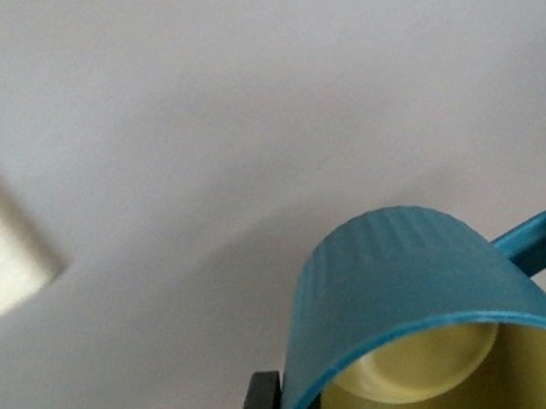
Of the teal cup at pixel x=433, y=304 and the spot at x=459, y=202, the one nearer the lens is the teal cup at pixel x=433, y=304.
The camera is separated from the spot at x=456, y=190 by 377 millimeters.
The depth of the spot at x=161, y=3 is 355 millimeters.
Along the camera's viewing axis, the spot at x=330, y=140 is 373 millimeters out.
